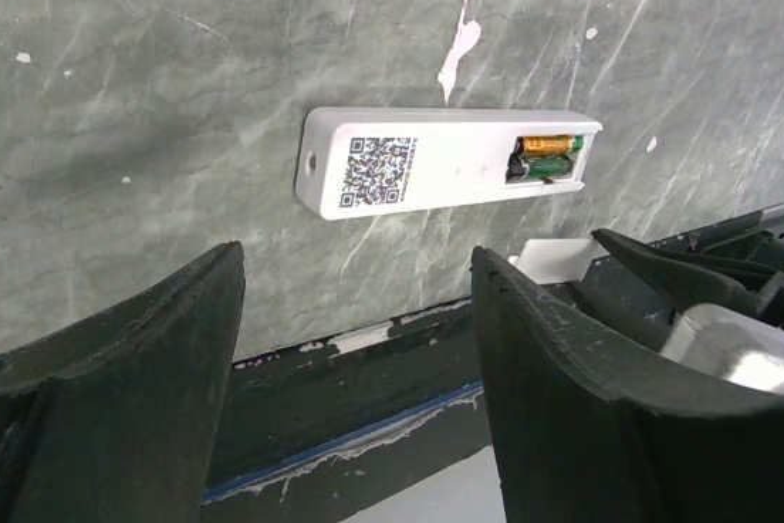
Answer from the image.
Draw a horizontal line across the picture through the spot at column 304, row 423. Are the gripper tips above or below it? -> above
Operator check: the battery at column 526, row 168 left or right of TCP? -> right
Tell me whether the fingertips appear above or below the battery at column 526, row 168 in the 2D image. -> below
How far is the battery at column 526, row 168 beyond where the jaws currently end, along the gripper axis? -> 3.7 in
